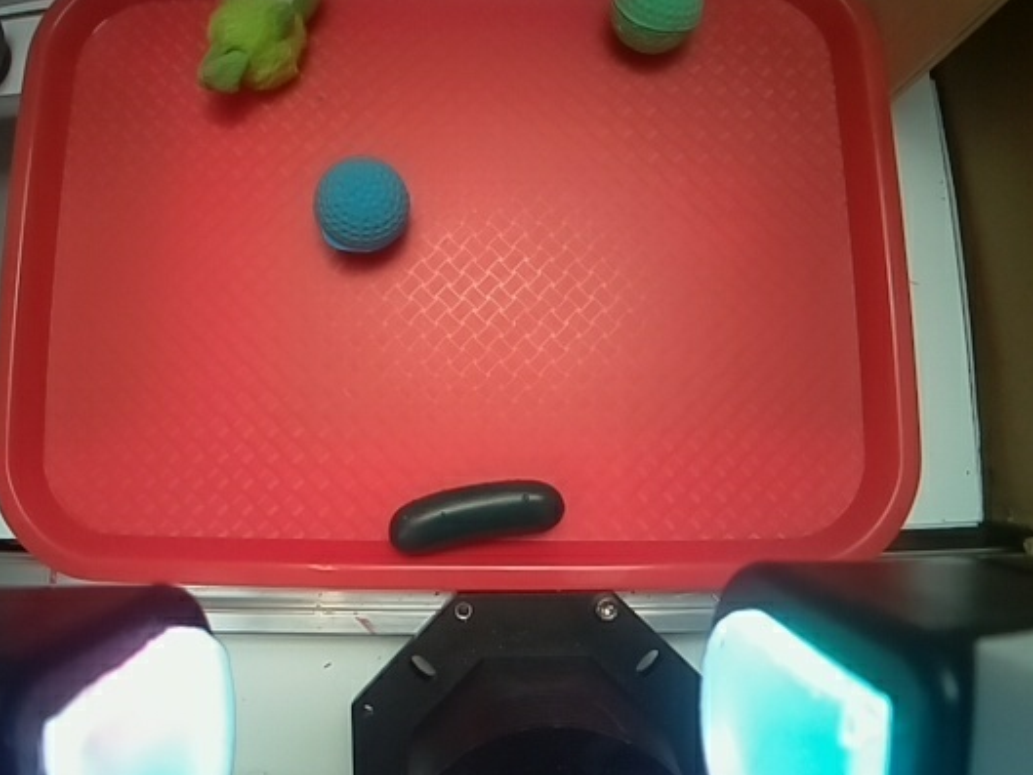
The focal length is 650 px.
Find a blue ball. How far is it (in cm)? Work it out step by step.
Location: (362, 203)
Edges: (315, 205), (409, 205)
Size in the image = 409 − 315 = 94 px
Actual size ≈ 4.2 cm
Distance from the camera = focal length × actual size / size in the image = 650 × 4.2 / 94 = 29.0 cm
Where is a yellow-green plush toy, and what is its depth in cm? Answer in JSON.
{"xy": [258, 26], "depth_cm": 30.0}
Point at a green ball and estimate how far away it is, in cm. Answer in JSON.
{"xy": [657, 6], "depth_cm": 29.0}
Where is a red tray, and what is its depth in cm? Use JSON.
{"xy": [457, 412], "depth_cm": 30.2}
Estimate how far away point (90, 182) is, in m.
0.32
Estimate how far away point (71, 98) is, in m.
0.32
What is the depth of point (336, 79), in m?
0.32
